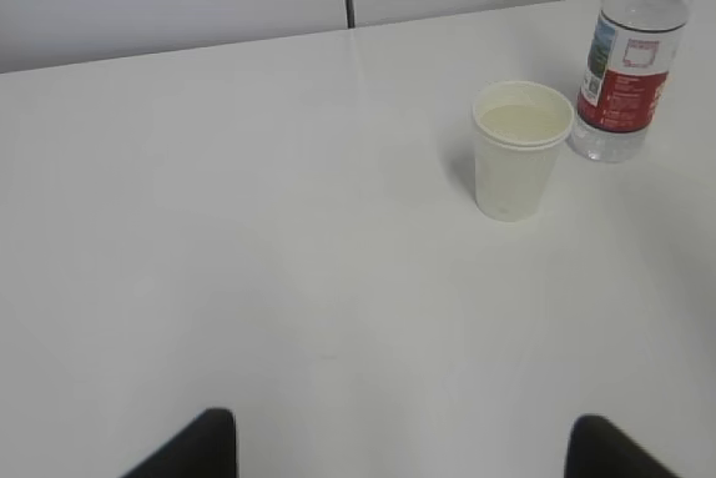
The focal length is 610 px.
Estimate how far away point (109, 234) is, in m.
0.48
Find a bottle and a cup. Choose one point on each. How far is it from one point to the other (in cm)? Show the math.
Bottle: at (626, 81), depth ≈ 47.4 cm
Cup: at (520, 149), depth ≈ 41.6 cm
Gap in the image plane ≈ 11.2 cm
Depth gap = 47.4 − 41.6 = 5.8 cm
Straight-line distance = √(gap in the image plane² + depth gap²) = √(11.2² + 5.8²) = 12.6 cm
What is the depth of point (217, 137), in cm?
55.7
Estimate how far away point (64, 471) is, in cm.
35.7
